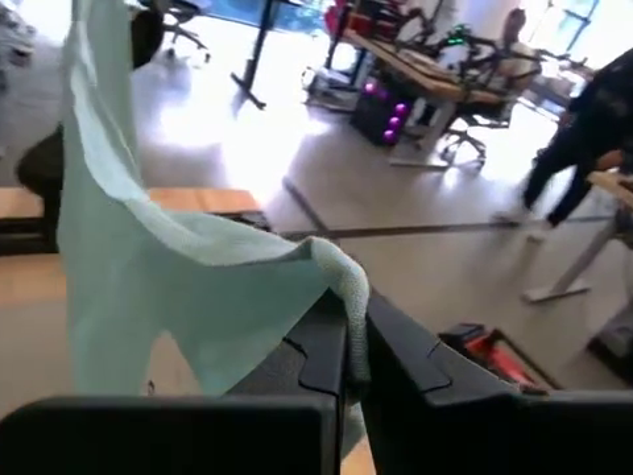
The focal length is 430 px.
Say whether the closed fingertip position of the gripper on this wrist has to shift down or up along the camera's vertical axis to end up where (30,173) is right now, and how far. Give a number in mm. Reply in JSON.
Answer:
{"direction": "up", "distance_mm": 113}

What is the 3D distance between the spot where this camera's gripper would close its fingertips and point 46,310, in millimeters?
630

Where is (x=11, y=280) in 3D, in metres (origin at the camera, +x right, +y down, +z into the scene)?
(-0.444, 0.062, 0.619)

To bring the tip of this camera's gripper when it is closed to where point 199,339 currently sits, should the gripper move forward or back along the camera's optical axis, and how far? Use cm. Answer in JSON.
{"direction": "forward", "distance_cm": 4.5}

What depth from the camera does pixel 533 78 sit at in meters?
4.19

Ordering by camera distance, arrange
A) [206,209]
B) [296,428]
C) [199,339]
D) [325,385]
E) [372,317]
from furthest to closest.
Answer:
[206,209] → [199,339] → [372,317] → [325,385] → [296,428]

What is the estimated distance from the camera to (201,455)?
0.04 meters

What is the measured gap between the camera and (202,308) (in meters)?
0.15

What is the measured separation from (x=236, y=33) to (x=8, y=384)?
5.62 meters

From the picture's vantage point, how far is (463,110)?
434.5 centimetres

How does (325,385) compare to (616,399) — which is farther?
(325,385)

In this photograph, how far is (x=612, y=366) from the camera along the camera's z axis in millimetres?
2595

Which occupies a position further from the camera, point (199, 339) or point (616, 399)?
point (199, 339)

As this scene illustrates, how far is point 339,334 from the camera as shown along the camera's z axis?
0.253 feet

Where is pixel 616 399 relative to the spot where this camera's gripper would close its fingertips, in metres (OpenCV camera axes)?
(0.014, -0.005, -0.073)

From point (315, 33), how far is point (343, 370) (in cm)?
577.5

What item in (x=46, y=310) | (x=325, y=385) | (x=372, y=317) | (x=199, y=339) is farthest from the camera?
(x=46, y=310)

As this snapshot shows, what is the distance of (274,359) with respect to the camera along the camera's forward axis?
67 mm

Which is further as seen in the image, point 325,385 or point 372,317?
point 372,317

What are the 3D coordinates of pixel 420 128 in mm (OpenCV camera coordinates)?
(1212, -1272, 4991)

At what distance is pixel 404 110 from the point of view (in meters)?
4.38

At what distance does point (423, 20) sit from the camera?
4422mm

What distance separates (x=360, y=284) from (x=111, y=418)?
0.07 metres

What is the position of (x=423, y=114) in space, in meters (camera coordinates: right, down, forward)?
(1.242, -1.423, 4.925)

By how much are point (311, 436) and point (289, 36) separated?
5776 millimetres

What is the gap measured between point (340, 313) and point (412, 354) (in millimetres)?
21

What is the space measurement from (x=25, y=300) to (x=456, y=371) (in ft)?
2.27
